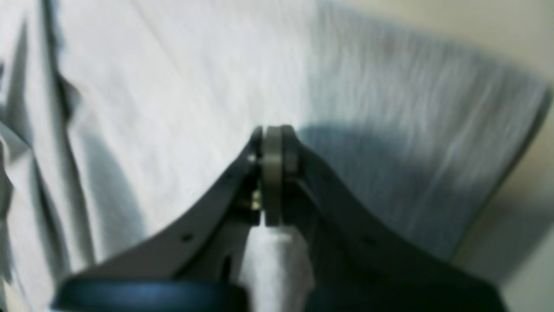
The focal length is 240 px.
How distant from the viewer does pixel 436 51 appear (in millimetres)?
109

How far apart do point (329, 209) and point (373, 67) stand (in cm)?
8.4

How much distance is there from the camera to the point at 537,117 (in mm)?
97

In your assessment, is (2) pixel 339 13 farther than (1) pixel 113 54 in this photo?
No

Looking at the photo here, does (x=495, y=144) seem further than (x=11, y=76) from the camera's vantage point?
No

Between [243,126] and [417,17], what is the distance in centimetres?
10.4

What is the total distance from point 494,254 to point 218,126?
0.497ft

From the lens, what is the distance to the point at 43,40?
0.672ft

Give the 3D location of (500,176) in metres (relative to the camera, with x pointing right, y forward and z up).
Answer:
(0.096, 0.101, -0.009)

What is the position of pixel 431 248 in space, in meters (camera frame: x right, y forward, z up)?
(0.071, 0.109, -0.042)

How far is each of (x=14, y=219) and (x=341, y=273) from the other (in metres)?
0.319

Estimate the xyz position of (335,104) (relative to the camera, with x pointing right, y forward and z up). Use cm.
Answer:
(3.0, 12.4, 2.7)

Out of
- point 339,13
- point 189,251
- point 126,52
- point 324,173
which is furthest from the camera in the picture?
point 126,52

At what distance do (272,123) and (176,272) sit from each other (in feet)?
0.325

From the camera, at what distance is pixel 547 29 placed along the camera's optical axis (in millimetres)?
97

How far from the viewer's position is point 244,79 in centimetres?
14.1

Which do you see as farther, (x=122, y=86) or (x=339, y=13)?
(x=122, y=86)

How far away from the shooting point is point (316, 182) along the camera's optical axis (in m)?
0.080

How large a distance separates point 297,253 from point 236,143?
72mm

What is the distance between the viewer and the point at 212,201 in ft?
0.238

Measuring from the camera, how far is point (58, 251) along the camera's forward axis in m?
0.208

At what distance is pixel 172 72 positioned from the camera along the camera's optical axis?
16.0 cm

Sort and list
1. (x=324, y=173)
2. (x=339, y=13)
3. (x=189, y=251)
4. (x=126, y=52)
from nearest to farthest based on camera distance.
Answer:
1. (x=189, y=251)
2. (x=324, y=173)
3. (x=339, y=13)
4. (x=126, y=52)
